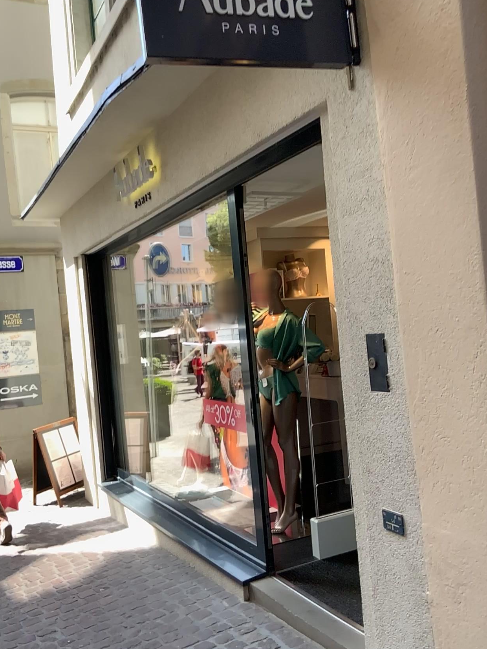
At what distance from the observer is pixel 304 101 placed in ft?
8.38

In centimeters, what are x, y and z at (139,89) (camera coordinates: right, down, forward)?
(-53, -120, 323)

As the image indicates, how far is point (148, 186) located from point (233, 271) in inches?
35.8

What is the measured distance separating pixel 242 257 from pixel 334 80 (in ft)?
4.84

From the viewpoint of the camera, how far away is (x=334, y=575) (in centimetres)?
338

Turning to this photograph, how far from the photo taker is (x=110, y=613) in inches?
137

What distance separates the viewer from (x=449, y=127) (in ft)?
5.95

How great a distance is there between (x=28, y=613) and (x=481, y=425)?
301cm

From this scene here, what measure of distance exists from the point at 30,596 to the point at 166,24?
343 centimetres

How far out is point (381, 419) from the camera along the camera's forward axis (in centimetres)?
226

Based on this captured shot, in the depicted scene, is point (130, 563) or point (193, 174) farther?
point (130, 563)

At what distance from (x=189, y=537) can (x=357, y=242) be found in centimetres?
294

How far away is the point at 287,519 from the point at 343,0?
310cm

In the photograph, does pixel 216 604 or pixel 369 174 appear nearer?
pixel 369 174

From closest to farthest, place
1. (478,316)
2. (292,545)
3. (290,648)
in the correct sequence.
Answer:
1. (478,316)
2. (290,648)
3. (292,545)

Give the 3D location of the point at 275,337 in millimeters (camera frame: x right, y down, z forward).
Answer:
(208, 81, 4103)

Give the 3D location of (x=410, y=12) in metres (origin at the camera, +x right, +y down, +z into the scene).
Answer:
(0.50, -0.94, 1.91)

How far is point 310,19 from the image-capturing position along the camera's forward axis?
2137 mm

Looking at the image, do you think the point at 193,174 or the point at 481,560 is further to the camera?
the point at 193,174

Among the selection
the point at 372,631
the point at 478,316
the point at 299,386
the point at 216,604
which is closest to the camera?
the point at 478,316

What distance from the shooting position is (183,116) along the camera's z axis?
3.62m

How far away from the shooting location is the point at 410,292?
6.66 feet

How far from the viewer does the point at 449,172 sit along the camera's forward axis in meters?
1.83
